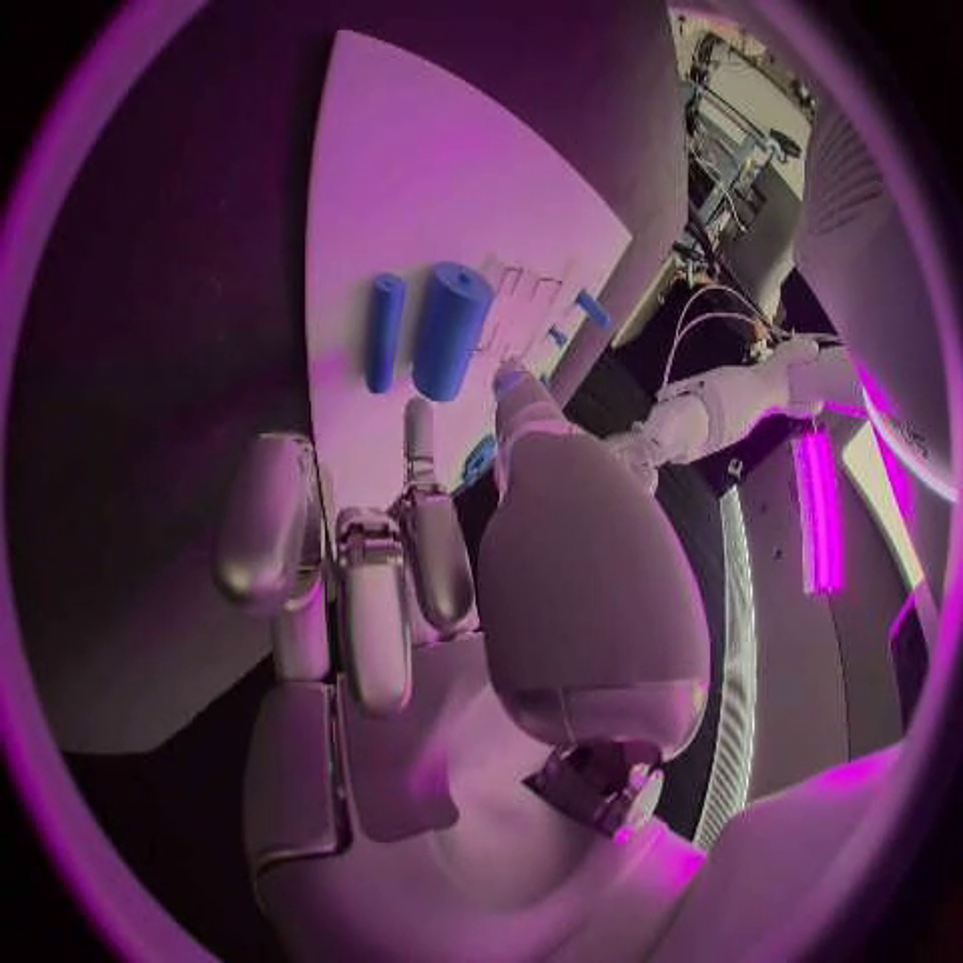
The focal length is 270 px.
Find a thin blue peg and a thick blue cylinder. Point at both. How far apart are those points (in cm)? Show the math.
Thin blue peg: pixel (386, 332), depth ≈ 11.1 cm
Thick blue cylinder: pixel (450, 328), depth ≈ 12.4 cm
Difference across the image ≈ 2.9 cm
Depth difference = 12.4 − 11.1 = 1.3 cm
Total distance = √(difference across the image² + depth difference²) = √(2.9² + 1.3²) = 3.2 cm
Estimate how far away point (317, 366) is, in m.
0.111
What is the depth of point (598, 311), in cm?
25.5
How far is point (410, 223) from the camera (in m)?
0.097
